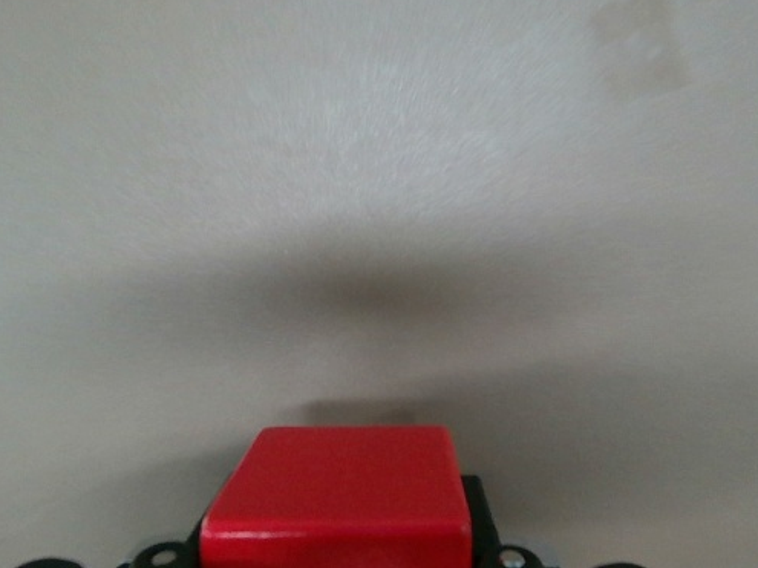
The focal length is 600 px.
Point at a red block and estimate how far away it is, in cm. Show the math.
Pixel: (336, 533)
Edges: (201, 533), (469, 533)
Apparent size = 469 - 201 = 268 px
Physical size ≈ 4.9 cm
Depth = focal length × physical size / apparent size = 600 × 4.9 / 268 = 11.0 cm
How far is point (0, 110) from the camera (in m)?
0.172
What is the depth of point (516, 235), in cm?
17.6
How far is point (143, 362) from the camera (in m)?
0.181
